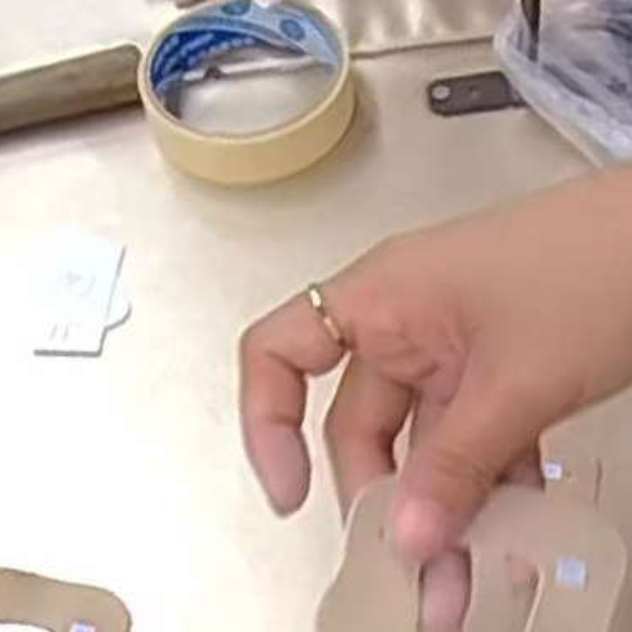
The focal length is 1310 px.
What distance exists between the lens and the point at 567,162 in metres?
0.52

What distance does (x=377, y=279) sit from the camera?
324 millimetres

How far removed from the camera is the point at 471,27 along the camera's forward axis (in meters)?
0.57

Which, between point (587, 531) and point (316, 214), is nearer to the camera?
point (587, 531)

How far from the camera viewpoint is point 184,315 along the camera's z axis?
49.2cm

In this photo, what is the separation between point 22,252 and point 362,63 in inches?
6.52

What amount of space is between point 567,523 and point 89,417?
0.654 feet

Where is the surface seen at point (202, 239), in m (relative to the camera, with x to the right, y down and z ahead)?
(-0.044, -0.030, 0.513)

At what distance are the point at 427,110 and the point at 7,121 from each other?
17.1 centimetres

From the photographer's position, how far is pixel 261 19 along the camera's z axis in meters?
0.56

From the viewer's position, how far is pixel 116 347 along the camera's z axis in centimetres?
48.4

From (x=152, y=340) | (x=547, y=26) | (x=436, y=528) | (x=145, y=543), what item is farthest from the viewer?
(x=547, y=26)

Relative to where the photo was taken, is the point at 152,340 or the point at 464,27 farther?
the point at 464,27

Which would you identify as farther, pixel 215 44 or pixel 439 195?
pixel 215 44

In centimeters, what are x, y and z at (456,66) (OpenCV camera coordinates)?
(5.9, -10.4, 55.4)

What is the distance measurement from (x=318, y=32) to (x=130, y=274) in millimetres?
138

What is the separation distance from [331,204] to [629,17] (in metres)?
0.16

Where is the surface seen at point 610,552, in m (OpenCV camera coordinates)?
(0.075, 0.060, 0.328)

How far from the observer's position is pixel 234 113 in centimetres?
54.0

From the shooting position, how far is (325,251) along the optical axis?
500 mm

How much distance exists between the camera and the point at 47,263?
50.7 centimetres

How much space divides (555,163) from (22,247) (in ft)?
0.69

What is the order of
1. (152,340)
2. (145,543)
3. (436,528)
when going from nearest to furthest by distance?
(436,528)
(145,543)
(152,340)
